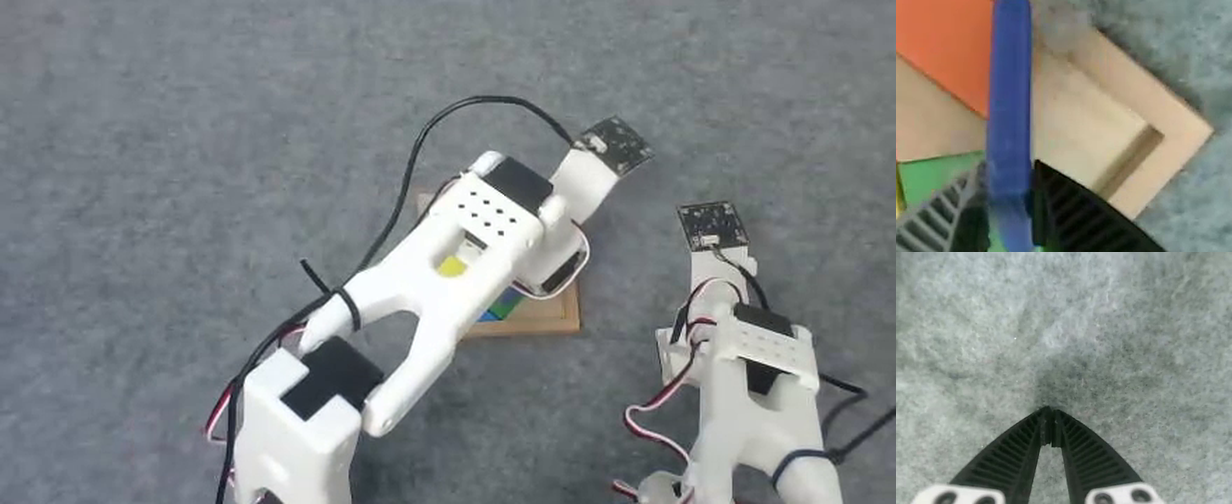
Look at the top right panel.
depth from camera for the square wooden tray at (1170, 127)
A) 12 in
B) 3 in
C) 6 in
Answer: C
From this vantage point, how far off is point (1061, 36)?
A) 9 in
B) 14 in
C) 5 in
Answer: C
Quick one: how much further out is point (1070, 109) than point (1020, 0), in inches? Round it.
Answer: 1 in
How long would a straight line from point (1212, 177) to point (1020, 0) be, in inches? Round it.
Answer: 3 in
